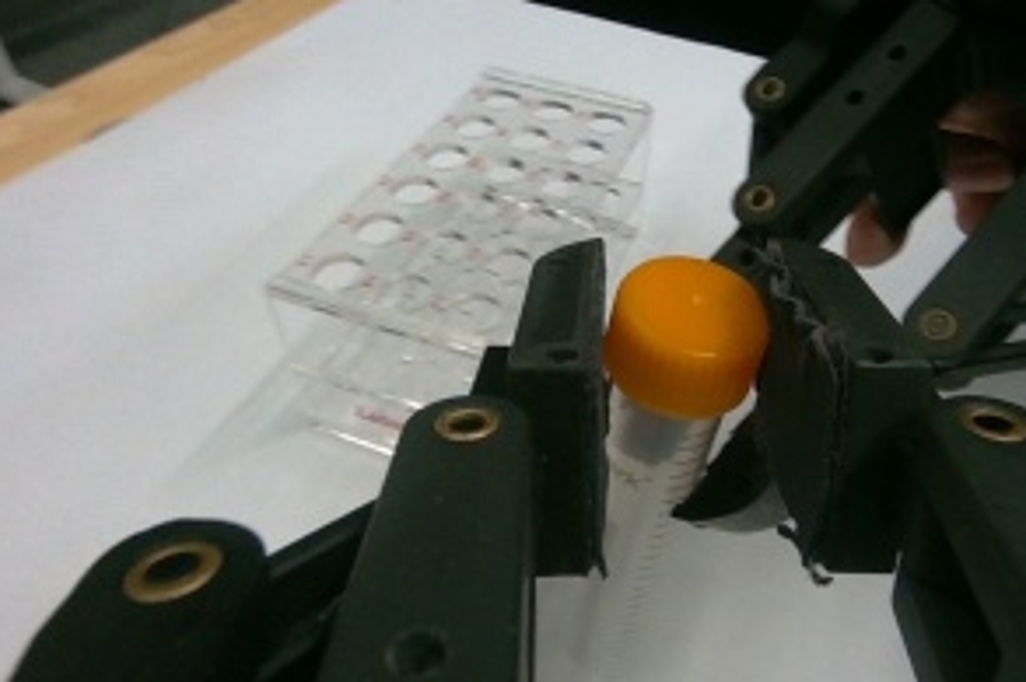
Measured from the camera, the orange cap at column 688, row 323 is 9 centimeters away.
